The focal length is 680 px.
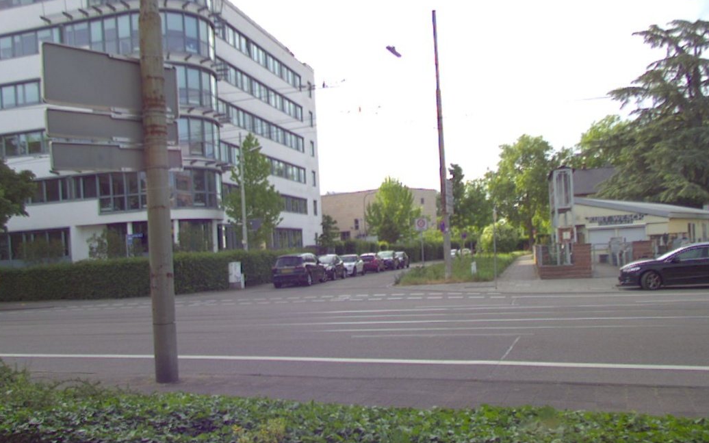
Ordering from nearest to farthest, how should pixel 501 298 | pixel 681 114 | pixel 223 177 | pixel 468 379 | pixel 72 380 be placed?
pixel 468 379, pixel 72 380, pixel 501 298, pixel 223 177, pixel 681 114

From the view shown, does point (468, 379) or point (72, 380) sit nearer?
point (468, 379)

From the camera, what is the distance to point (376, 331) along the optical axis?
1471 cm

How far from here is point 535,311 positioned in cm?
1735

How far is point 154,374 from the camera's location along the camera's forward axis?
1032cm

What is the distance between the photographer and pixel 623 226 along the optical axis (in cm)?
4300

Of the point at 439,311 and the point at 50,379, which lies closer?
the point at 50,379

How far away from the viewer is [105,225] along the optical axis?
40840 millimetres

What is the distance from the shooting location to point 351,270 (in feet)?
144

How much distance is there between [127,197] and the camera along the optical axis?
4068 cm

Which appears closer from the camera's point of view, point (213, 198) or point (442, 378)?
point (442, 378)

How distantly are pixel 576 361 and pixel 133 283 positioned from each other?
2517cm

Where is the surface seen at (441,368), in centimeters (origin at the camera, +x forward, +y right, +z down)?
(1020, 128, 212)

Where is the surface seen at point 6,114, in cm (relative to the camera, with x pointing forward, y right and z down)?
(4286, -2245, -674)

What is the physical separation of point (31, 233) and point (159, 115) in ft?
124

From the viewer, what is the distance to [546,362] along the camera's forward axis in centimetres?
1028

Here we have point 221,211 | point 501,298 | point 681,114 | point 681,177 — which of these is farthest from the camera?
point 681,114

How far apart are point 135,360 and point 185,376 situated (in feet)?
9.43

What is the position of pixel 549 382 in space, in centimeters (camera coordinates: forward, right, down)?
(894, 249, 202)

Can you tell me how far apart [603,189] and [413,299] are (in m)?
63.0

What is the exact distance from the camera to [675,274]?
23650 mm

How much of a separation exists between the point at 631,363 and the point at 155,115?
747 cm

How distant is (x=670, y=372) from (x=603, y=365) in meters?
0.87
